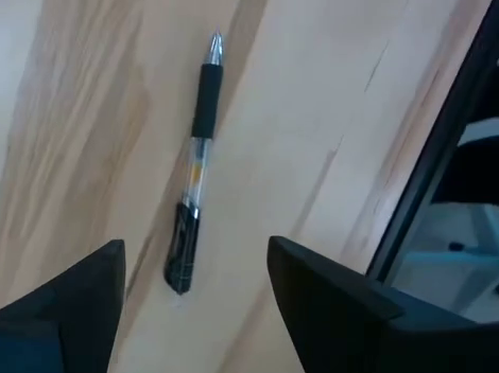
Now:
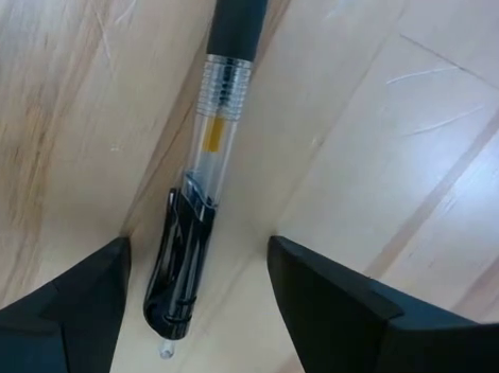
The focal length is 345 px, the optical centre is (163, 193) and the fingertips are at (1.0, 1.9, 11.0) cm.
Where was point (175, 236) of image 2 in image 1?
[181, 229]
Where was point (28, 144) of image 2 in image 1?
[102, 183]
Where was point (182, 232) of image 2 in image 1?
[185, 226]
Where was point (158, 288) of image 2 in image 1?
[172, 259]
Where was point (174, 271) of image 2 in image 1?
[180, 249]
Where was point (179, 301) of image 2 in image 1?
[186, 265]
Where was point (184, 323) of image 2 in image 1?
[186, 278]
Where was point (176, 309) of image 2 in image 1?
[184, 271]
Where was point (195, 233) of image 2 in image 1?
[192, 225]
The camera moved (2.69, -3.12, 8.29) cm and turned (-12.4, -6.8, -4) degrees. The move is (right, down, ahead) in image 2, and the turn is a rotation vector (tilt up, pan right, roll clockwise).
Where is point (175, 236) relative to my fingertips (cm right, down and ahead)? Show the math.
Match in image 1: (181, 229)
Lens distortion: small
With the camera's turn undone = (181, 229) rotated by (12.4, 6.8, 4) degrees = (223, 157)
Disparity in y = 157 − 236 = -79 px
Pixels from centre = 157 − 193 = -36 px
Depth = (focal length × move down − pixels from centre × move ahead) / disparity = (345 × (-3.12) − (-36) × 8.29) / (-79) = (-1076.4 − (-298.44)) / (-79) = -777.96 / (-79) = 9.8 cm
Right of the camera = (x − centre x) × depth / focal length = (175 − 163) × 9.8 / 345 = 0.3 cm
Down from the camera = (y − centre y) × depth / focal length = (236 − 193) × 9.8 / 345 = 1.2 cm
Offset = (right, down, depth) − fingertips = (0.3, 1.2, 9.8) − (1.0, 1.9, 11.0) = (-0.7, -0.7, -1.2) cm
Between the fingers? yes
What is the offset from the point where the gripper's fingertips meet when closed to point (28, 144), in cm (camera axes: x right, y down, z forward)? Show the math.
Match in image 1: (102, 183)
Lens distortion: small
With the camera's turn undone = (102, 183) rotated by (12.4, 6.8, 4) degrees = (146, 104)
Disparity in x = 146 − 28 = 118 px
Pixels from centre = 146 − 163 = -17 px
Depth = (focal length × move right − pixels from centre × move ahead) / disparity = (345 × 2.69 − (-17) × 8.29) / 118 = (928.05 − (-140.93)) / 118 = 1068.98 / 118 = 9.1 cm
Right of the camera = (x − centre x) × depth / focal length = (28 − 163) × 9.1 / 345 = -3.6 cm
Down from the camera = (y − centre y) × depth / focal length = (144 − 193) × 9.1 / 345 = -1.3 cm
Offset = (right, down, depth) − fingertips = (-3.6, -1.3, 9.1) − (1.0, 1.9, 11.0) = (-4.6, -3.2, -1.9) cm
Between the fingers? no
